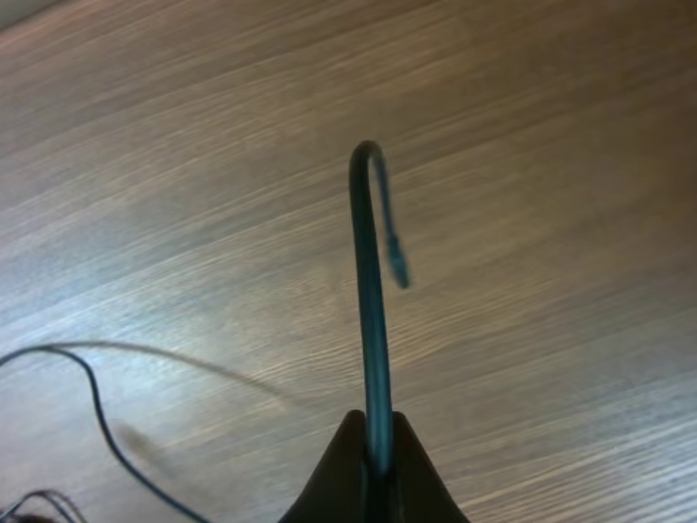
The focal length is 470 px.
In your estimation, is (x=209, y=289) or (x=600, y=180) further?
(x=209, y=289)

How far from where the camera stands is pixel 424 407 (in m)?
0.370

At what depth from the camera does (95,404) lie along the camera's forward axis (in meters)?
0.407

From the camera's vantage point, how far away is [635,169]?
34.8 cm

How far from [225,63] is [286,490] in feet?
1.156

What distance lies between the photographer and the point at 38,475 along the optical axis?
0.415 metres

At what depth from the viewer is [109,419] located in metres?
0.406

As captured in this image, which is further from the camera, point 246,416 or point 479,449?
point 246,416

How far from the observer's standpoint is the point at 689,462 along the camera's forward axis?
1.125 ft

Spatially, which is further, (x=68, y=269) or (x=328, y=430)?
(x=68, y=269)

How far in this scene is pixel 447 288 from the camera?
36.8cm

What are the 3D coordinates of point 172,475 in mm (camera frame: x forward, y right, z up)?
(399, -146, -178)

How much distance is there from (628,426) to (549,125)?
0.241 meters

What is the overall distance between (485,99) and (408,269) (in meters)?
0.147

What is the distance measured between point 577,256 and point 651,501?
0.198 meters

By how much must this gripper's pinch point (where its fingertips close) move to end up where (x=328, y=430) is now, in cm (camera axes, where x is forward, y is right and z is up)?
(28.6, -2.1, -10.2)

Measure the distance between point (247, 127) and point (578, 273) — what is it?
28.8cm

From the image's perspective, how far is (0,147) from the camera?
41.8cm

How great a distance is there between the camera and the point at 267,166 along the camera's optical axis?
38.7 centimetres

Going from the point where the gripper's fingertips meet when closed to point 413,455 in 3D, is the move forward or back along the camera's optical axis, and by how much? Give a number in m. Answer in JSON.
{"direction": "back", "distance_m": 0.023}

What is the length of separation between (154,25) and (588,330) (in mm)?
430

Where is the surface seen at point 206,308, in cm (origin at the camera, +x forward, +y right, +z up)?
(39.4, -11.5, -3.9)

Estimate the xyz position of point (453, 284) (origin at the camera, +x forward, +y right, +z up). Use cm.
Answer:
(36.7, 8.3, -1.8)

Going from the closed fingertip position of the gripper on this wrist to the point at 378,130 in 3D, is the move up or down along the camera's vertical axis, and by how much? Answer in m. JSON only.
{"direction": "up", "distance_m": 0.139}

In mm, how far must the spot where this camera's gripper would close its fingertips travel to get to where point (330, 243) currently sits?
290
